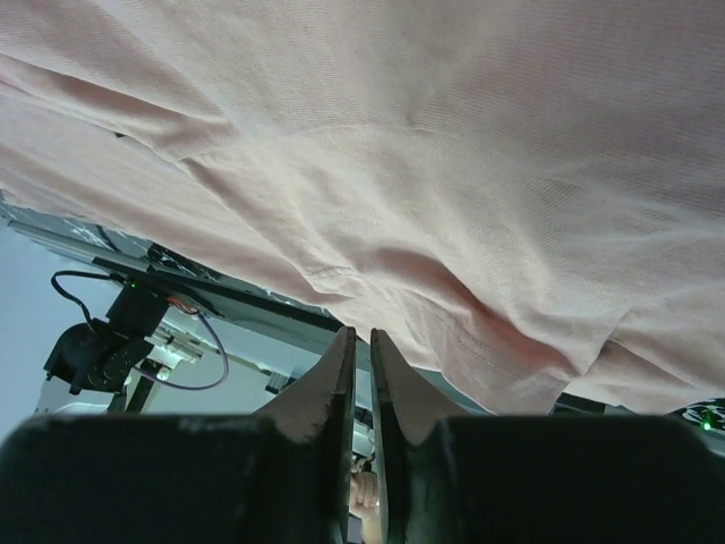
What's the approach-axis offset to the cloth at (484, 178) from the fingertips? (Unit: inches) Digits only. 0.6
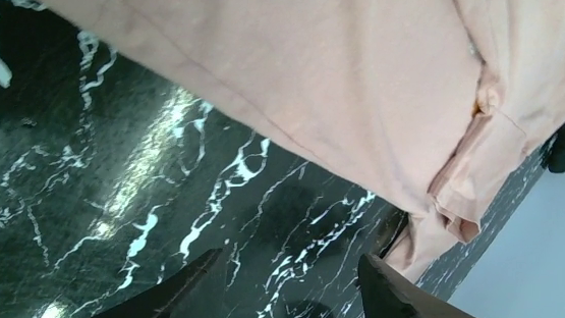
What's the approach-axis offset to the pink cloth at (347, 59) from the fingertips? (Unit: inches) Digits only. 5.9
